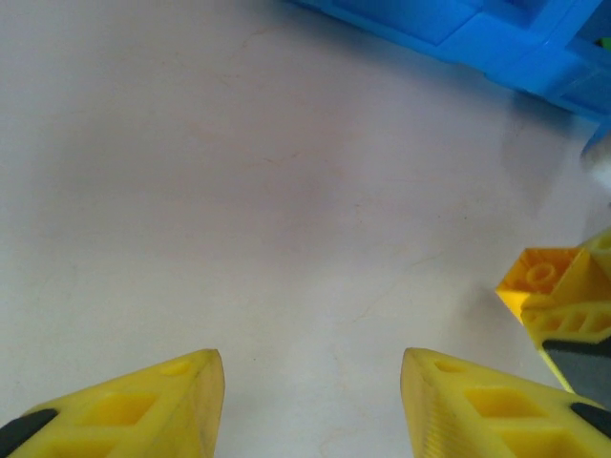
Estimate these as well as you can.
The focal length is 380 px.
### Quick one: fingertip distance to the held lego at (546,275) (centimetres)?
14.9

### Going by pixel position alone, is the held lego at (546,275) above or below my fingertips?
above

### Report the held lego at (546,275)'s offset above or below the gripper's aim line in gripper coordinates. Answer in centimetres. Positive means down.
2.9

